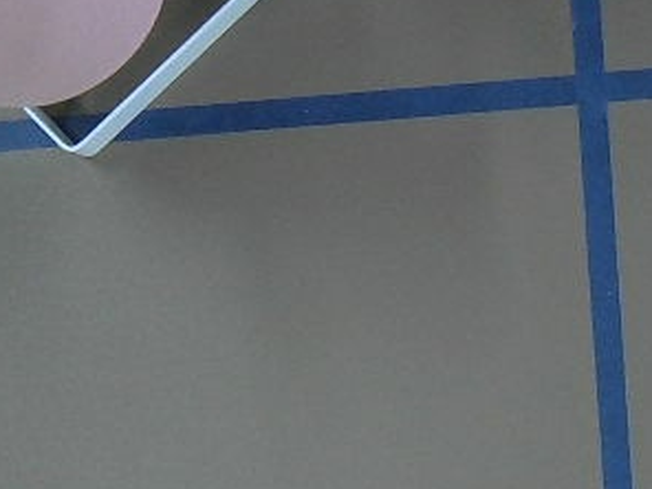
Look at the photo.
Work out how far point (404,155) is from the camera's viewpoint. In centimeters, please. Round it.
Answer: Looks like 35 centimeters.
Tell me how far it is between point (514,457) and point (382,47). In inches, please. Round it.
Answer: About 6 inches.
